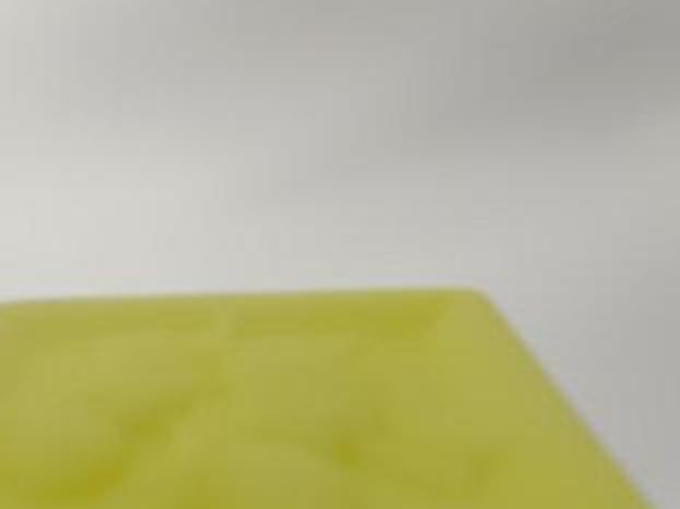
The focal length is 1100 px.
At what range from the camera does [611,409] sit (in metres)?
0.347

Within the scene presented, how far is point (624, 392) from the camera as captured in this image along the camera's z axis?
1.134 feet

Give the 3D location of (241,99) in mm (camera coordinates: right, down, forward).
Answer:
(-28, -44, 318)

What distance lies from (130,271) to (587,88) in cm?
14.2

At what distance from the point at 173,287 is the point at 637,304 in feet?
0.454

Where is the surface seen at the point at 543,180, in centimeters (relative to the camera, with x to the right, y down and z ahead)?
(5.9, -2.1, 33.0)

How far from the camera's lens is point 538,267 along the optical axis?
33.5 centimetres

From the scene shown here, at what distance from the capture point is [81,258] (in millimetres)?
325

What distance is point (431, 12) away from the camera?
0.316 meters

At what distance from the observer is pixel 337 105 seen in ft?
1.051

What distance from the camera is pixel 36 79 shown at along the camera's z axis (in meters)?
0.312

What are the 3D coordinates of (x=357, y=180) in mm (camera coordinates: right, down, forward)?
(5, -22, 325)

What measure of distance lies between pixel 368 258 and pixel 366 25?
6.8cm

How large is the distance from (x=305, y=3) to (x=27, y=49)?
0.260 ft

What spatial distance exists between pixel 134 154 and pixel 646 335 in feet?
0.532

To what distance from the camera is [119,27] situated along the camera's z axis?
311 mm

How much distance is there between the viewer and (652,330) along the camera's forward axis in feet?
1.123
